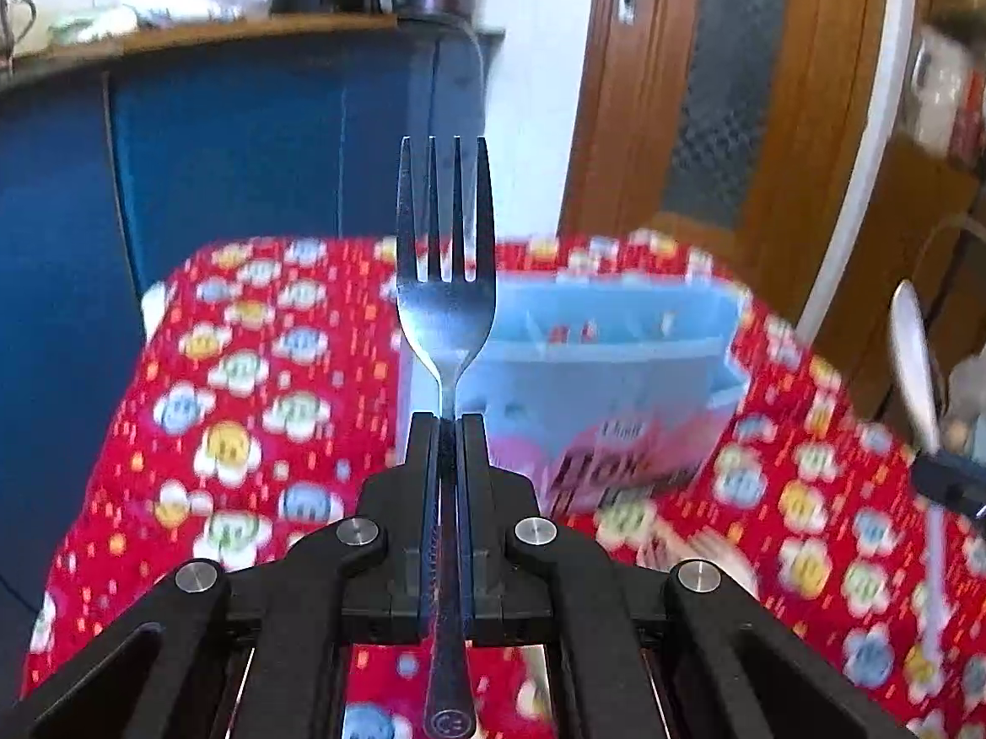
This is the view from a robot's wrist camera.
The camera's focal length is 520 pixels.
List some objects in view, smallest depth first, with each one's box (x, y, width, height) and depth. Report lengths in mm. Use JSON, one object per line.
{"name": "light blue plastic box", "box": [402, 276, 340, 232], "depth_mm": 213}
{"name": "blue wall cabinet", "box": [111, 34, 301, 254], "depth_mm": 757}

